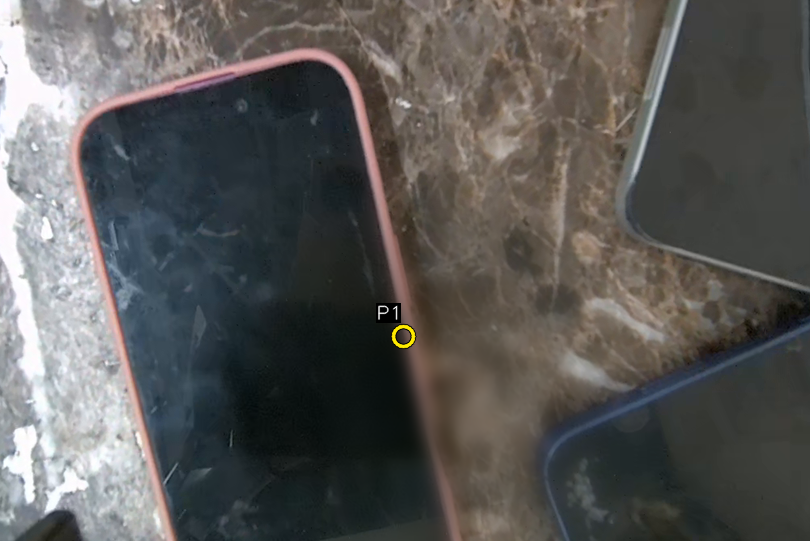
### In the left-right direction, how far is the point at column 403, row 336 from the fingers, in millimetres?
right 16

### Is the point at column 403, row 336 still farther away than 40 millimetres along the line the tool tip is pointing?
yes

